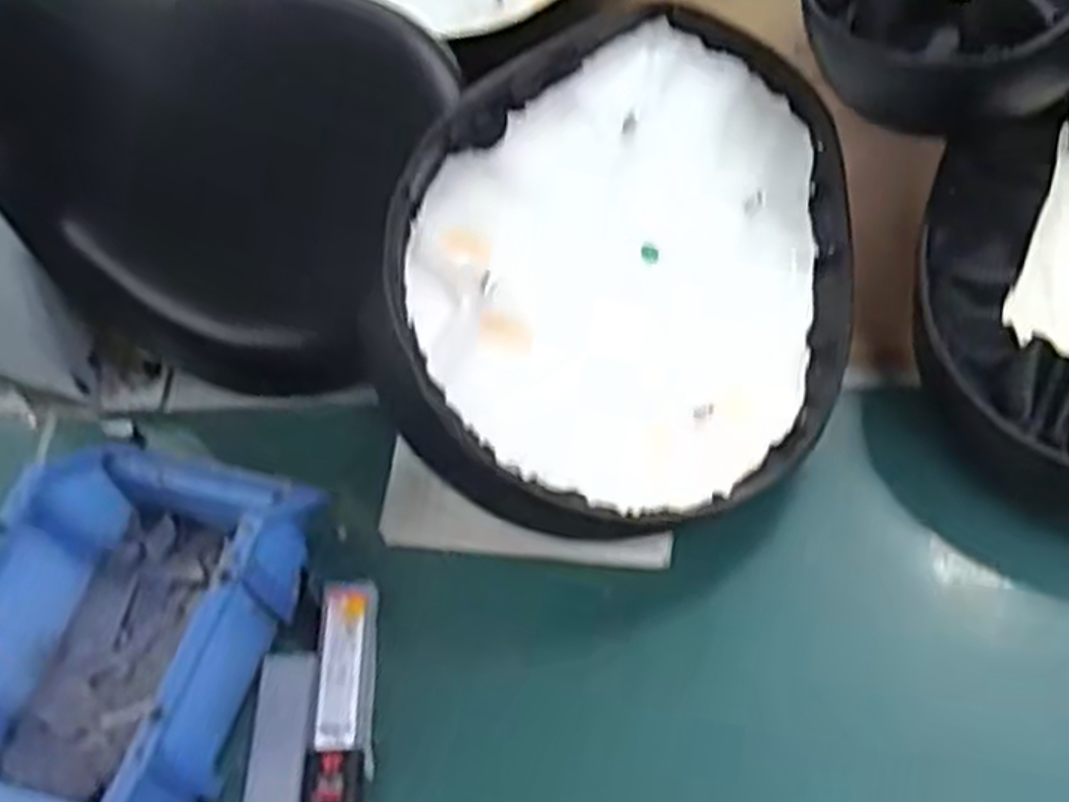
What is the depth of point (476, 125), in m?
0.491
